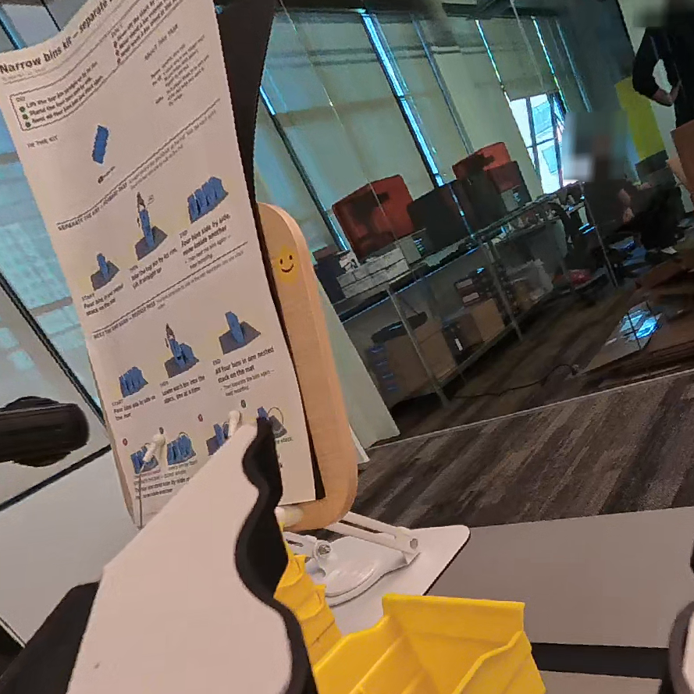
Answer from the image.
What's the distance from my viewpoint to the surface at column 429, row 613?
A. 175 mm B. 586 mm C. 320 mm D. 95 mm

C

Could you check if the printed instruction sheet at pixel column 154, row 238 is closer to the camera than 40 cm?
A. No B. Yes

A

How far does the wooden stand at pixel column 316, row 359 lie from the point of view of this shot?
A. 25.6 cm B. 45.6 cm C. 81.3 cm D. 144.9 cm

B

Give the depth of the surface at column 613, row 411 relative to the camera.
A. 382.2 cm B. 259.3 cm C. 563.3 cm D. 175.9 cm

B

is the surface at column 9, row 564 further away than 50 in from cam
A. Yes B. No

A

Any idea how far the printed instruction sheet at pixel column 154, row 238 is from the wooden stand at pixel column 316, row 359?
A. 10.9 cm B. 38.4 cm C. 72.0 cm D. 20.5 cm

D

